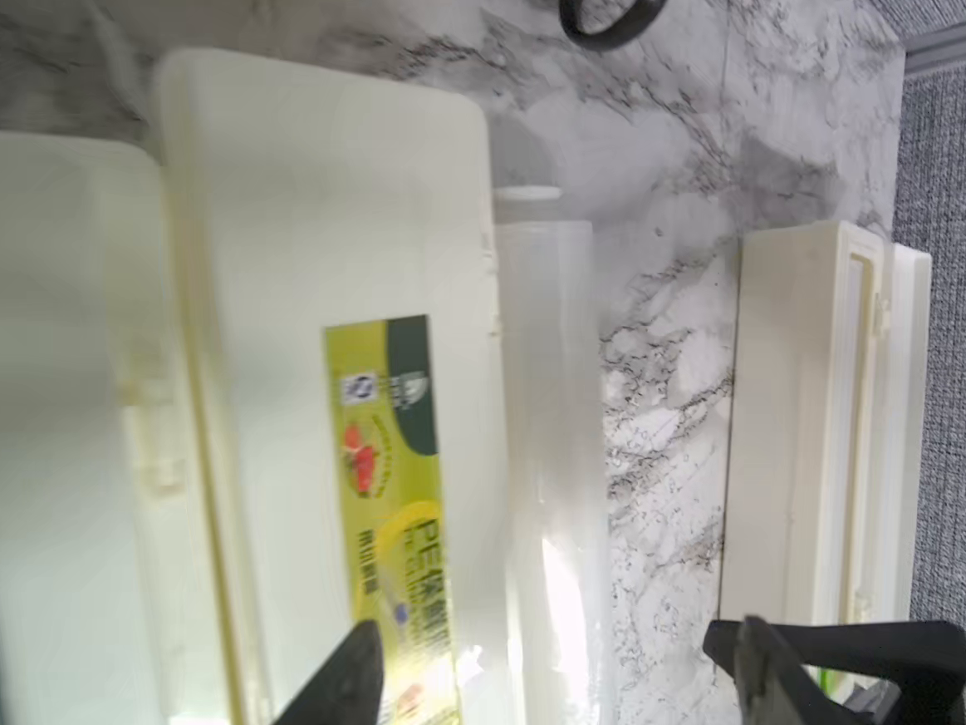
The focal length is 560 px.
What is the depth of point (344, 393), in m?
0.14
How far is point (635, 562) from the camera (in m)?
0.37
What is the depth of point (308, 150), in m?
0.13
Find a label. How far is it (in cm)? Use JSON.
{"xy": [379, 358], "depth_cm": 14.8}
